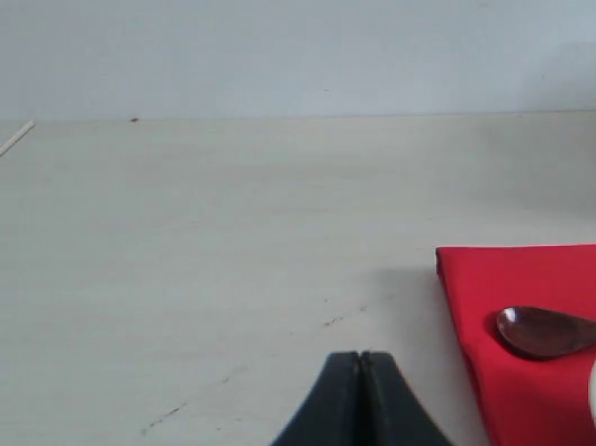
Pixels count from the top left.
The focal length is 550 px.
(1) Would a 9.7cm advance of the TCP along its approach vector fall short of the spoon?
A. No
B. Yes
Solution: B
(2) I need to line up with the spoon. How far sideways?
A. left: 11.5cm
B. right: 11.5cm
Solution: B
